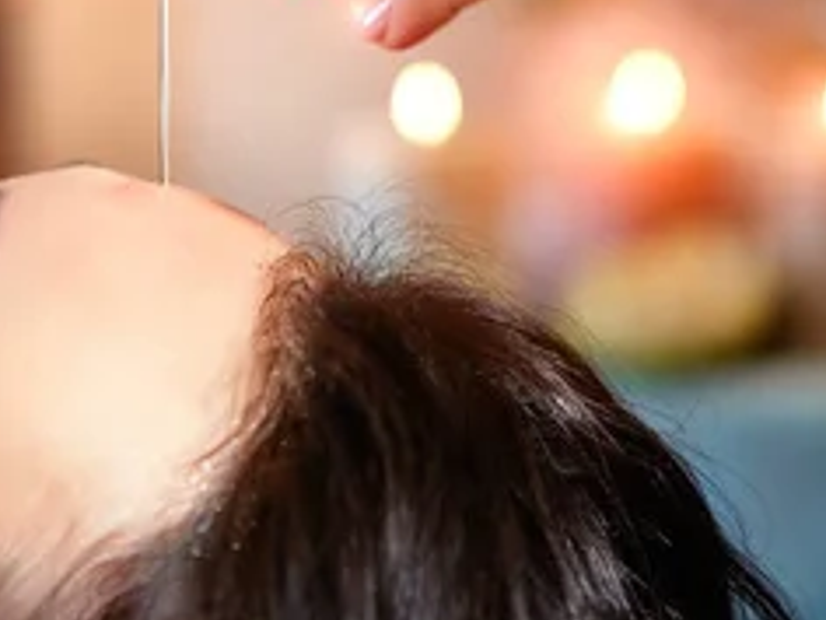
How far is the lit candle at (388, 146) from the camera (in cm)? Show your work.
Edge pixels: (446, 65), (339, 203)
Real size ≈ 17.5 cm
Size in pixels = √((446 - 339)² + (203 - 65)²) = 175 px
Focal length ≈ 2630 px
Depth = focal length × real size / size in pixels = 2630 × 17.5 / 175 = 263.0 cm
